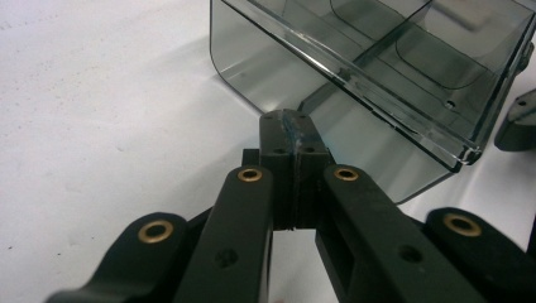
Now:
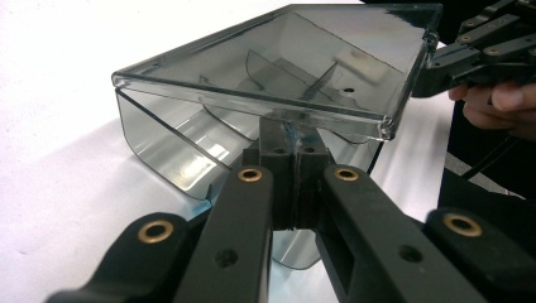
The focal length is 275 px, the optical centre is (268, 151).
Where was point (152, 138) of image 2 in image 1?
[241, 49]
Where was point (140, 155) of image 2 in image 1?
[223, 74]
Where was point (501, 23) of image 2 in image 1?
out of view
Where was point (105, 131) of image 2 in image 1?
[190, 49]
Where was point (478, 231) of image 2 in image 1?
on the gripper
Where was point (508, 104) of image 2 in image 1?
out of view
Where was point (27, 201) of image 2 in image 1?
[120, 104]
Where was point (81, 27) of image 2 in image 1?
out of view
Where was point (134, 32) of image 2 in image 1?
out of view
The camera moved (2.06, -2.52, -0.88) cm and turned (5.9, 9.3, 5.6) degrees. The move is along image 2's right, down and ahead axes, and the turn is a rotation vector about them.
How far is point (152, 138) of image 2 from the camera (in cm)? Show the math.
Same point in image 1: (241, 49)
Lens distortion: small
With the camera's turn undone = (241, 49) rotated by (-5.9, -9.3, -5.6) degrees = (188, 83)
Shift in y = 83 − 138 = -55 px
Pixels from centre = 83 − 151 = -68 px
Depth = (focal length × move down − pixels from centre × move ahead) / shift = (275 × (-2.52) − (-68) × (-0.88)) / (-55) = (-693 − 59.84) / (-55) = -752.84 / (-55) = 13.7 cm
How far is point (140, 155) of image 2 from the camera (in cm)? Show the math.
Same point in image 1: (223, 74)
Lens distortion: small
With the camera's turn undone = (223, 74) rotated by (-5.9, -9.3, -5.6) degrees = (171, 108)
Shift in y = 108 − 155 = -47 px
Pixels from centre = 108 − 151 = -43 px
Depth = (focal length × move down − pixels from centre × move ahead) / shift = (275 × (-2.52) − (-43) × (-0.88)) / (-47) = (-693 − 37.84) / (-47) = -730.84 / (-47) = 15.5 cm
